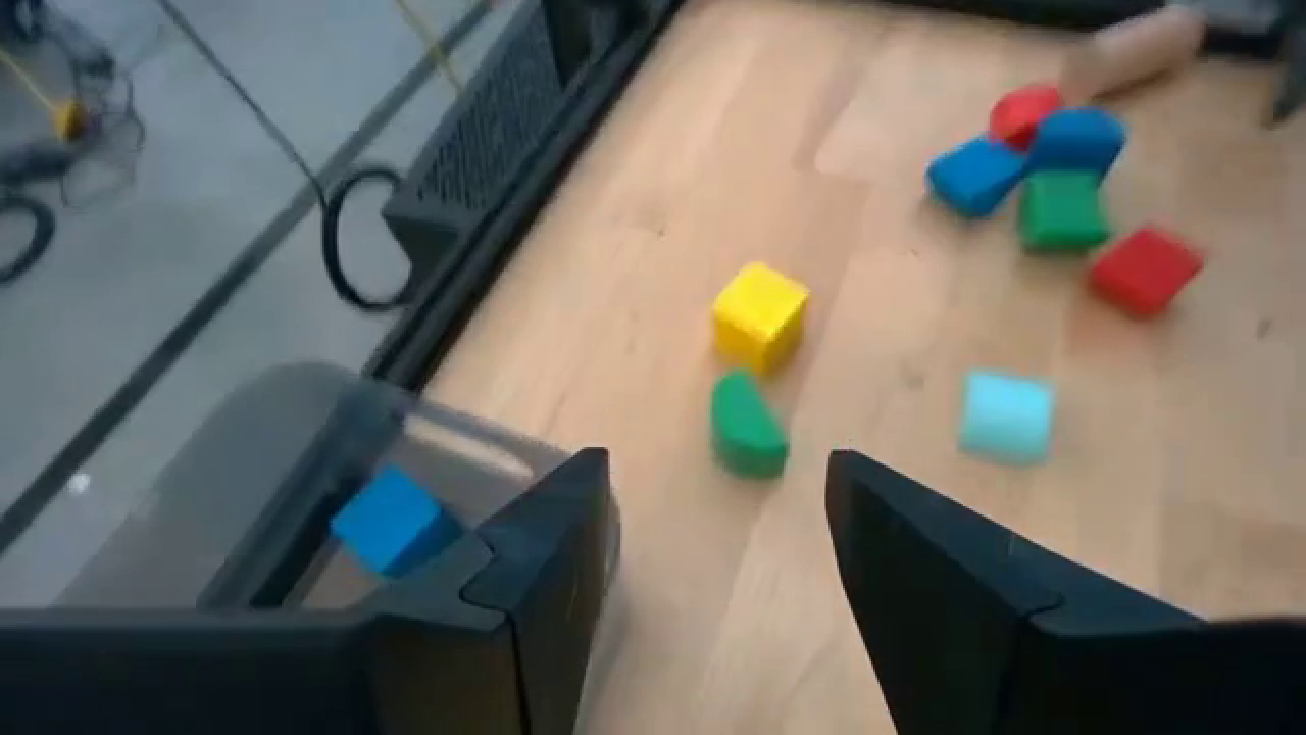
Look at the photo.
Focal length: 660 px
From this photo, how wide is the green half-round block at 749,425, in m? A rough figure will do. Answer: approximately 0.03 m
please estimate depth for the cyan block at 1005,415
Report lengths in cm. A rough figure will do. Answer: approximately 25 cm
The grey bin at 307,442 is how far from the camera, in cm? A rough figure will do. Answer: approximately 24 cm
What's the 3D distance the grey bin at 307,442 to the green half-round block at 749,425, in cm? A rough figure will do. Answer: approximately 16 cm
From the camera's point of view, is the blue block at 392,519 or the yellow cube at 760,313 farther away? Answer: the yellow cube
